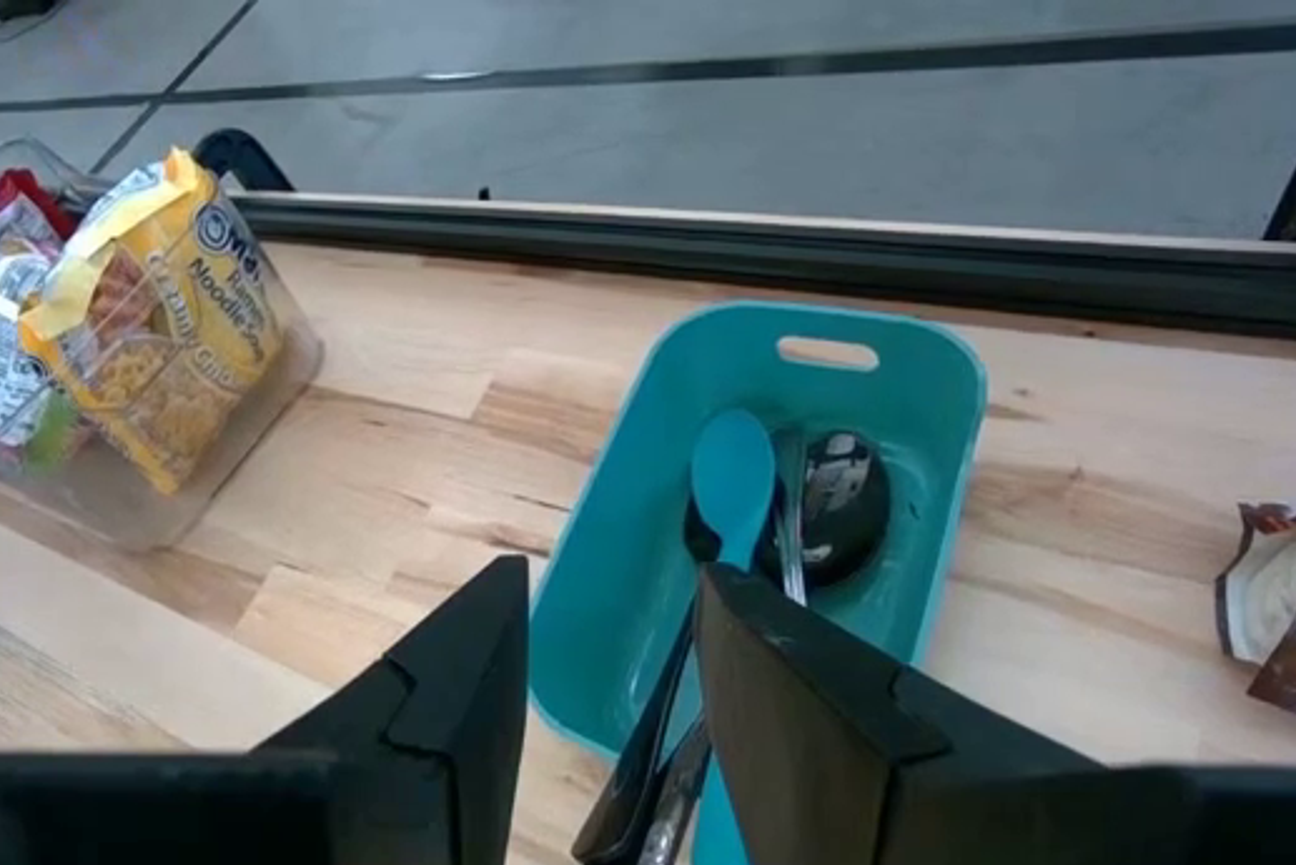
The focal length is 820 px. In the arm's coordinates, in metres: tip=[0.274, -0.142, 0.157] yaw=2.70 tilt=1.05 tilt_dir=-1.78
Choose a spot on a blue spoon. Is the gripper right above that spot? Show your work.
Blue spoon: at (730, 465)
Spot straight below the gripper: (787, 849)
Gap right in the picture ~ 0.004 m
Gap up in the picture ~ 0.122 m
Picture right, in the arm's axes = (cos(yaw), sin(yaw)) = (cos(2.70), sin(2.70)) = (-0.904, 0.427)
Picture up, in the arm's axes = (-sin(yaw), cos(yaw)) = (-0.427, -0.904)
Move = gap right * picture right + gap up * picture up = 0.004 * (-0.904, 0.427) + 0.122 * (-0.427, -0.904) = (-0.056, -0.109) m
Goal = tip + move = (0.274, -0.142) + (-0.056, -0.109) = (0.218, -0.251) m
Distance to move = sqrt((-0.056)**2 + (-0.109)**2) = 0.123 m
Lined up (within 0.02 m)? 0.123 >= 0.02, so no
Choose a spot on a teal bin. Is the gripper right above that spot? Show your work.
Teal bin: at (825, 367)
Spot straight below the gripper: (787, 849)
Gap right in the picture ~ 0.043 m
Gap up in the picture ~ 0.143 m
Picture right, in the arm's axes = (cos(yaw), sin(yaw)) = (cos(2.70), sin(2.70)) = (-0.904, 0.427)
Picture up, in the arm's axes = (-sin(yaw), cos(yaw)) = (-0.427, -0.904)
Move = gap right * picture right + gap up * picture up = 0.043 * (-0.904, 0.427) + 0.143 * (-0.427, -0.904) = (-0.100, -0.111) m
Goal = tip + move = (0.274, -0.142) + (-0.100, -0.111) = (0.174, -0.253) m
Distance to move = sqrt((-0.100)**2 + (-0.111)**2) = 0.149 m
Lined up (within 0.02 m)? 0.149 >= 0.02, so no
